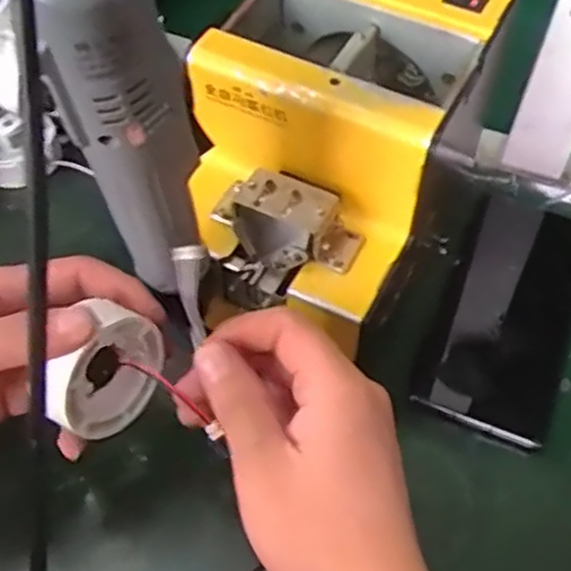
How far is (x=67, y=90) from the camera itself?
0.231m

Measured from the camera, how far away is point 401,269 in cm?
37.0

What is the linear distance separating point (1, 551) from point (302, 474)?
170 millimetres

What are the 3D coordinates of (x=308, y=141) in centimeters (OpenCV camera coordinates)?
(1.1, -6.8, 34.9)

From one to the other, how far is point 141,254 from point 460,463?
0.199 meters

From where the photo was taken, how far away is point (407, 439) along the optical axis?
0.391m

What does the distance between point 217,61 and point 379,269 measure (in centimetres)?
12.5

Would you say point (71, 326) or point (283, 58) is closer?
point (71, 326)

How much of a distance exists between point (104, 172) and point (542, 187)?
12.45 inches

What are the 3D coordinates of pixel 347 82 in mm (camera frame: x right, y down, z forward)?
(28, -92, 333)

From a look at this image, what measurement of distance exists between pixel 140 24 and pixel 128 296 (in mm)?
140

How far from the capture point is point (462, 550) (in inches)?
14.43

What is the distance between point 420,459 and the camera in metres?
0.387

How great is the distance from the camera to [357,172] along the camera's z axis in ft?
1.146

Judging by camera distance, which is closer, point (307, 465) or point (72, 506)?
point (307, 465)

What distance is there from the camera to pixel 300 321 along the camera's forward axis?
30.3 centimetres

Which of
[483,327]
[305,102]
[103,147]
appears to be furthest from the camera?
[483,327]

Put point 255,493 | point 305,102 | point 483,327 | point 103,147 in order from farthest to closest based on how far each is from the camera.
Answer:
point 483,327 → point 305,102 → point 255,493 → point 103,147

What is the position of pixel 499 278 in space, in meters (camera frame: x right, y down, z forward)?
(0.168, -0.006, 0.574)

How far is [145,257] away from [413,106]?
0.444 feet

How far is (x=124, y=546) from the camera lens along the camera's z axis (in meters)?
0.361

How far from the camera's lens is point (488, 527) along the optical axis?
371mm

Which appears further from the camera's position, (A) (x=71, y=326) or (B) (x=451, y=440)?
(B) (x=451, y=440)
